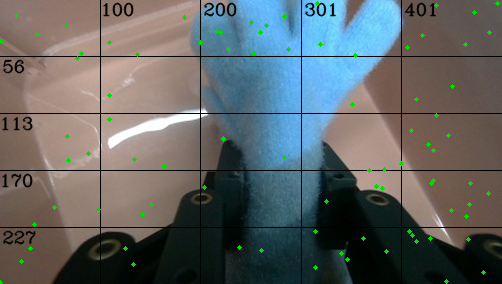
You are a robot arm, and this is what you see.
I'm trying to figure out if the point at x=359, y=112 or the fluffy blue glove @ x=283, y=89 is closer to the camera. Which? The fluffy blue glove @ x=283, y=89.
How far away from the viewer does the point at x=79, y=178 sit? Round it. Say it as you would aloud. Six inches.
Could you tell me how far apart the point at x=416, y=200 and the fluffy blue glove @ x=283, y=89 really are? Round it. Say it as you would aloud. Five inches.
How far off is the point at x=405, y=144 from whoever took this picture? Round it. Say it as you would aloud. Six inches.
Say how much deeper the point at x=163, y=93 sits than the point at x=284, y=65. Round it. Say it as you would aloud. Three inches.
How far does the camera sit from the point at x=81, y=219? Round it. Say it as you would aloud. Six inches.
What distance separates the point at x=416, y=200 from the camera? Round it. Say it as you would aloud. Six inches.
